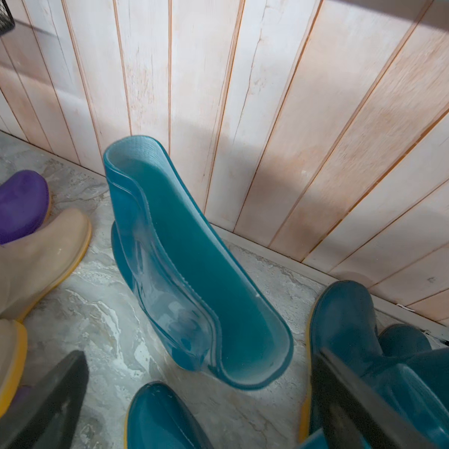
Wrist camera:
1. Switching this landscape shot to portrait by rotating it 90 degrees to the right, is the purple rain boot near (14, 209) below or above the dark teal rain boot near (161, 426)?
above
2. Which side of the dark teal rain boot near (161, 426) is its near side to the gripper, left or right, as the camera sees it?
right
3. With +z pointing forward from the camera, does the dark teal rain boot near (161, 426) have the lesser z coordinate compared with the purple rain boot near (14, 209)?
yes
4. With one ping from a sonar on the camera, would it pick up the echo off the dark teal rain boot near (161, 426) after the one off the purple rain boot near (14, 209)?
no
